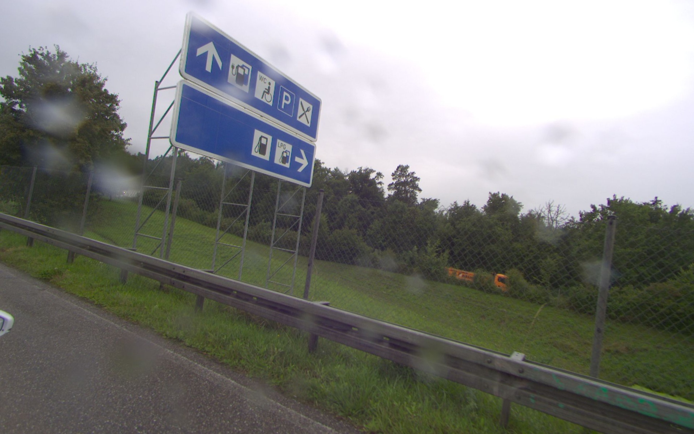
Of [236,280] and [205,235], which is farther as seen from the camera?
[205,235]

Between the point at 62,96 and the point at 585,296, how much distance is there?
145 feet

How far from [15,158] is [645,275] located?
60.0 m

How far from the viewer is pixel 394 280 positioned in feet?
140

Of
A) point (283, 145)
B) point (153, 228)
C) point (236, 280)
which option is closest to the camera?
point (283, 145)

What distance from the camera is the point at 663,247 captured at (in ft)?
143

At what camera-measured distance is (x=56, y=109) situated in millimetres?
19396

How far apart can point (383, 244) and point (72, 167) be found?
170 ft

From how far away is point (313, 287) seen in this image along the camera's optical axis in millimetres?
36376

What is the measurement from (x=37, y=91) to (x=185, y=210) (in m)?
57.9

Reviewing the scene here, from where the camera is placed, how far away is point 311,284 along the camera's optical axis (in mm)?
37571

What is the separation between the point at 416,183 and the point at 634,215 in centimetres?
3897

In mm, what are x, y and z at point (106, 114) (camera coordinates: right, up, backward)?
(-15954, 7119, -23509)

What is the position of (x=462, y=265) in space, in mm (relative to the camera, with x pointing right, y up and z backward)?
(18759, -6152, -58924)

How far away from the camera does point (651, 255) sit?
48.8m

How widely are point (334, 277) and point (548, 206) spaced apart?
4396cm

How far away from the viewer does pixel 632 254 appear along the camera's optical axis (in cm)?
4399

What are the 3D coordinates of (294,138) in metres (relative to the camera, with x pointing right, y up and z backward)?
(-1.48, 2.32, -9.75)

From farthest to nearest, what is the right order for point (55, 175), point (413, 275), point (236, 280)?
1. point (413, 275)
2. point (236, 280)
3. point (55, 175)

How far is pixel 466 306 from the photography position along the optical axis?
120 feet

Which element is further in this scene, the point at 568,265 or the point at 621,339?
the point at 568,265

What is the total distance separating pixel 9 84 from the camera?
1951 centimetres
